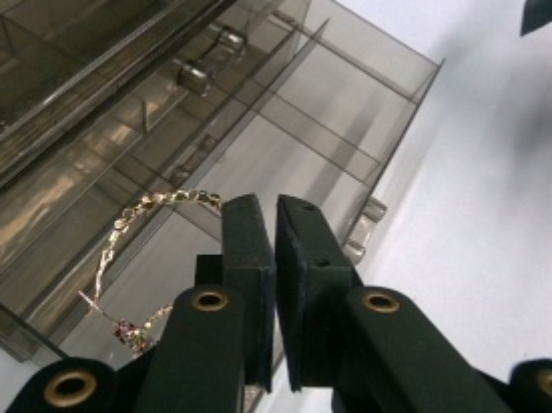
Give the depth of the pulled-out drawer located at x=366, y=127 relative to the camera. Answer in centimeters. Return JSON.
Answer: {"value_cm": 28.6}
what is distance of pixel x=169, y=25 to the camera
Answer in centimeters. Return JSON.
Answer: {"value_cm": 14.0}
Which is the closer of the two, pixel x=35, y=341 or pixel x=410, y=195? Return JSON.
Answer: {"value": "pixel x=35, y=341"}
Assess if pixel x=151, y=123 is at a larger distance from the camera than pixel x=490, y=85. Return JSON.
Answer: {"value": false}
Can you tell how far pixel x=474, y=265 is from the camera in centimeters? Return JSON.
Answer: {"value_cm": 25.1}
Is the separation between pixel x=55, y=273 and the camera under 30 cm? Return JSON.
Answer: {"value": true}
